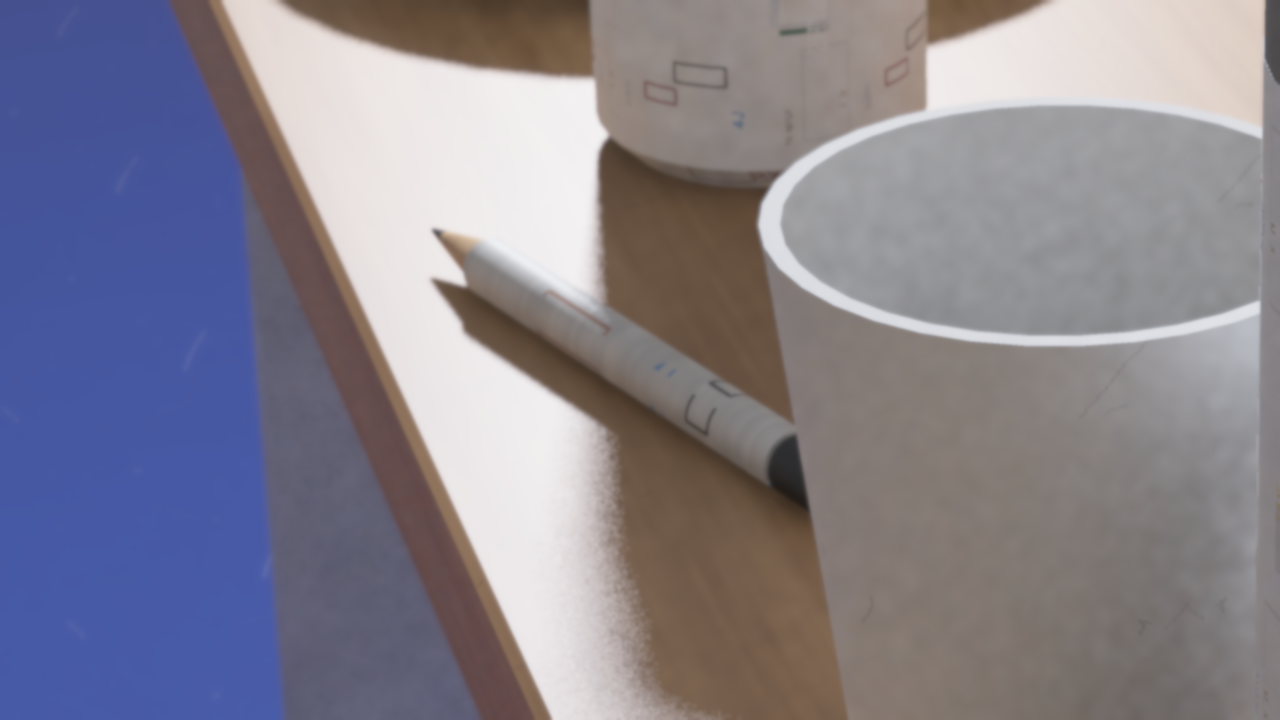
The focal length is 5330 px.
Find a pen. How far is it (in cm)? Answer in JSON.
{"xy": [633, 360], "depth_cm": 92.2}
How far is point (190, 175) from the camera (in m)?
3.331
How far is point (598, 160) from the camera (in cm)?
102.3
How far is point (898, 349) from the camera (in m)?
0.733
